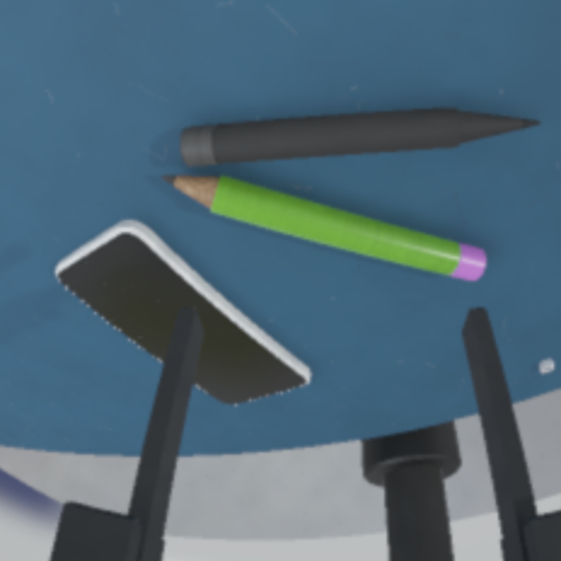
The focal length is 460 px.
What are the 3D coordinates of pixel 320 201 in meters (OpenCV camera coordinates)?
(0.017, -0.034, 0.198)

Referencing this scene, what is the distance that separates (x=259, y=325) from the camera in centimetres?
26.6

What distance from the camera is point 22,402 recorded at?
16.15 inches

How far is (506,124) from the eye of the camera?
15.1 cm

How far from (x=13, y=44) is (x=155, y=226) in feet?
0.349

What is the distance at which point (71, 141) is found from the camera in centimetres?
18.6

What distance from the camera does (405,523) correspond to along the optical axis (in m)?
0.341

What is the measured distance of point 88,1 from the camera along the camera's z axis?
0.140 meters

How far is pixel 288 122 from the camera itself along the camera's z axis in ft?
0.528

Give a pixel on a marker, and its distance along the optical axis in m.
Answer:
[342,134], 0.157 m

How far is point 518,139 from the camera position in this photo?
166mm

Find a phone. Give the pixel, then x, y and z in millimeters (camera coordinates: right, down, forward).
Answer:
[151, 298], at (-69, 12, 245)

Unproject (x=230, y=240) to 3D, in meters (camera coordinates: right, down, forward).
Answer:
(-0.023, -0.019, 0.219)
